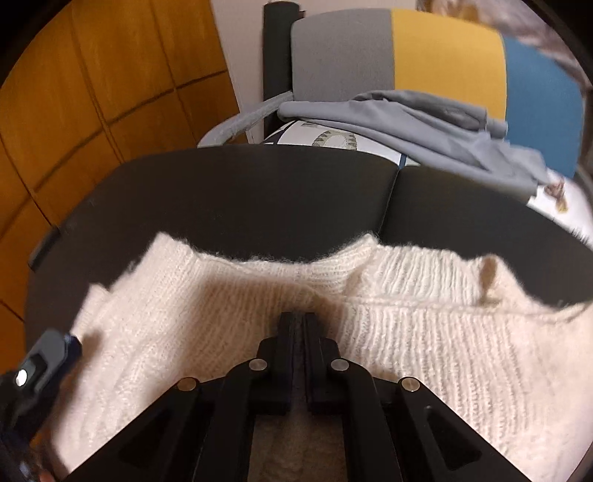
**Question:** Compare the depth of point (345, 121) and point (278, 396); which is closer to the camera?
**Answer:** point (278, 396)

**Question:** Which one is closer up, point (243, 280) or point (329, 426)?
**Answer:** point (329, 426)

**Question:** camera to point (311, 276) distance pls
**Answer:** 0.130 metres

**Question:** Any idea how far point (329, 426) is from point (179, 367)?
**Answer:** 0.078 metres

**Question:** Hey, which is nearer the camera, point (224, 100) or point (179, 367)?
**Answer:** point (179, 367)

